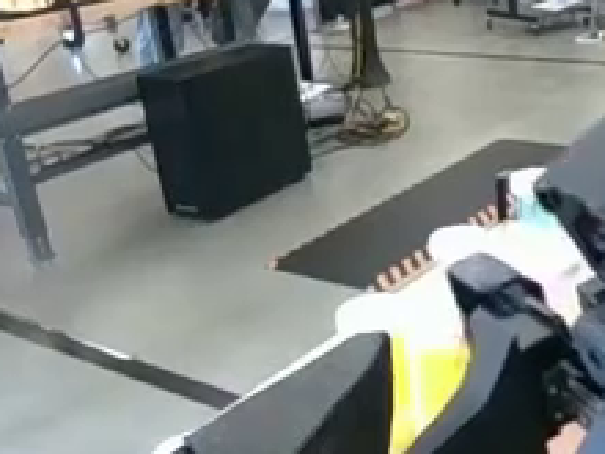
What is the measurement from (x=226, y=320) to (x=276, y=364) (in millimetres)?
337

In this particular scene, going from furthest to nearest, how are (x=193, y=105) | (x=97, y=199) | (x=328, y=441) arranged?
(x=97, y=199)
(x=193, y=105)
(x=328, y=441)

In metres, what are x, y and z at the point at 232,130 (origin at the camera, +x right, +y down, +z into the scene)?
(-0.236, -0.354, 3.435)

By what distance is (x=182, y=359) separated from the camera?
253.8 cm

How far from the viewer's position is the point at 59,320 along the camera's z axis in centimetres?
288.8

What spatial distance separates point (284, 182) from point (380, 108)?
0.843 m

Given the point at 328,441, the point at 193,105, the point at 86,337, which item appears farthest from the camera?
the point at 193,105

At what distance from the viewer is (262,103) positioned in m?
3.528

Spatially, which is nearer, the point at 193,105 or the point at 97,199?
the point at 193,105

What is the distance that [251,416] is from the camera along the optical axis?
80 mm

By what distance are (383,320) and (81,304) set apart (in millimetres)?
2734

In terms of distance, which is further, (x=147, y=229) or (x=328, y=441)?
(x=147, y=229)

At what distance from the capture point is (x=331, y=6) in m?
4.555

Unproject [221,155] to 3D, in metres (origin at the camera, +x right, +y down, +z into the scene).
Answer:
(-0.274, -0.261, 3.425)

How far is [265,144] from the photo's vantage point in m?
3.562

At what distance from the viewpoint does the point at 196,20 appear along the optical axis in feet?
13.104

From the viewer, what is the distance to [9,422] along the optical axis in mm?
2398

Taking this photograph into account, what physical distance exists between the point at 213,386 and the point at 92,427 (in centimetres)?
28.8

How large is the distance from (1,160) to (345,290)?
47.52 inches

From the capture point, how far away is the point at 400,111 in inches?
171.35

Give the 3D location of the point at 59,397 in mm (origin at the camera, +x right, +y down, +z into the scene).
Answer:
(-589, 431, 2469)

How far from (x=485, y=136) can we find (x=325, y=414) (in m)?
3.967

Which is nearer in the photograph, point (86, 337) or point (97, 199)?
point (86, 337)
